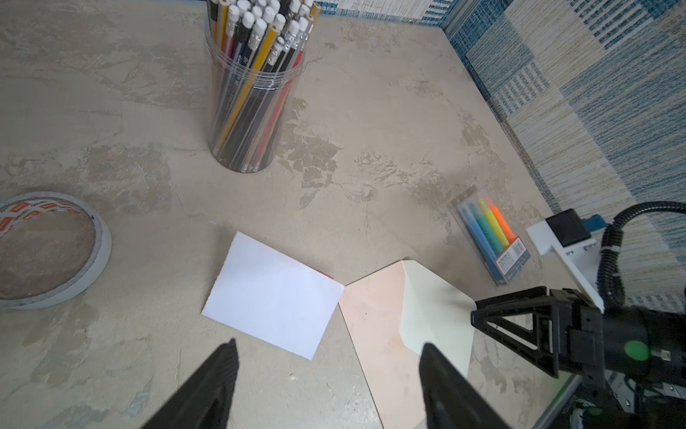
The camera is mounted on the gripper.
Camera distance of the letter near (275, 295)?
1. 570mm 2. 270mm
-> 2. 270mm
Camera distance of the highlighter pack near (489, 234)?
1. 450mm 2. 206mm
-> 1. 450mm
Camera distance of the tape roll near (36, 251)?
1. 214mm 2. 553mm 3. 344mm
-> 1. 214mm
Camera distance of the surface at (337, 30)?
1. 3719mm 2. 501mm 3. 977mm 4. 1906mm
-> 2. 501mm
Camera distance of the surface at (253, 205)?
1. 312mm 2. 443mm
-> 1. 312mm
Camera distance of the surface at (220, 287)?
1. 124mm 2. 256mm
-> 2. 256mm
